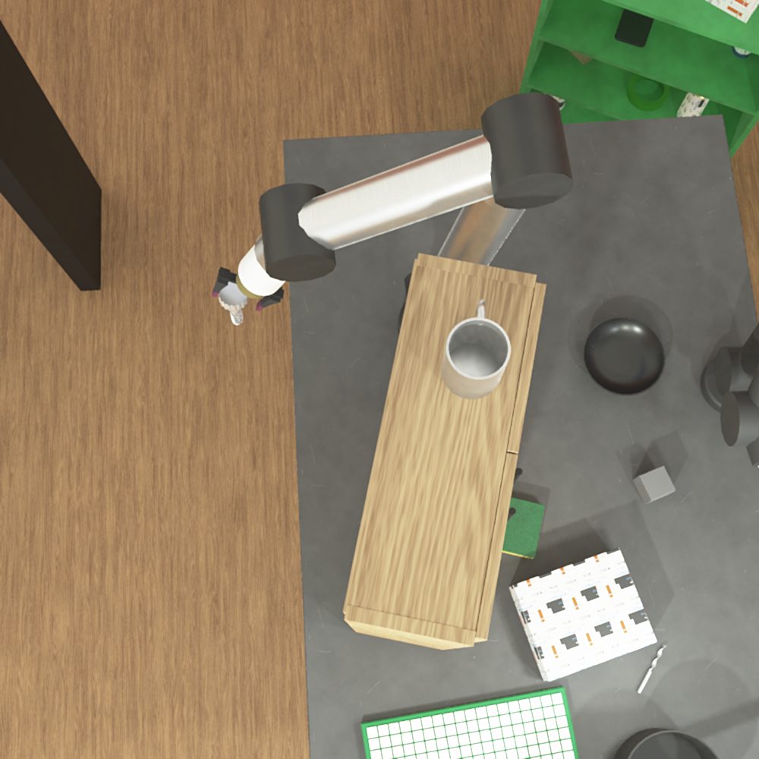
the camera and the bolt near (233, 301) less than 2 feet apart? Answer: No.
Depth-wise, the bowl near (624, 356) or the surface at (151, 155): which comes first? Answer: bowl near (624, 356)
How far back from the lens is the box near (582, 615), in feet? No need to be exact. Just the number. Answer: 6
